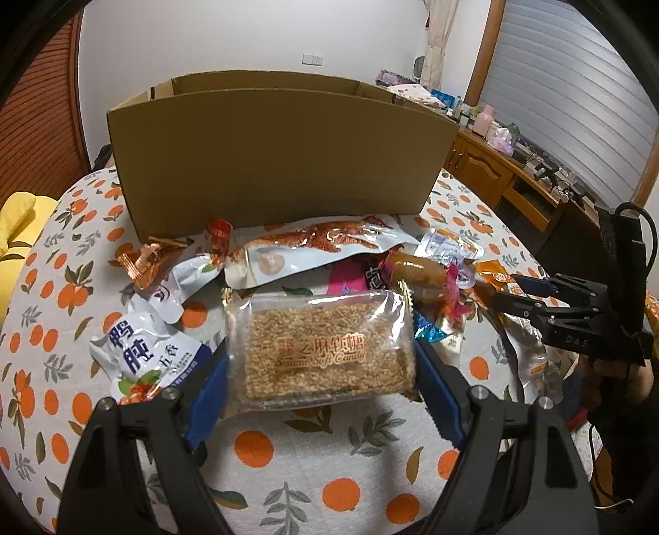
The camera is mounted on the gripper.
### What is the distance between the camera and point (216, 444) (millimetres)?
103

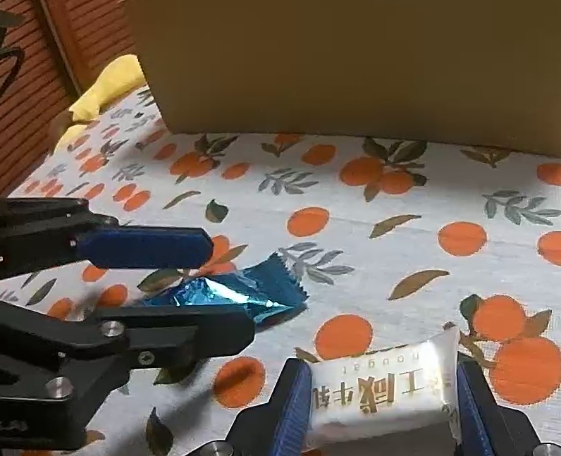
### What is the distance between the camera and point (425, 21) (millimetres)?
182

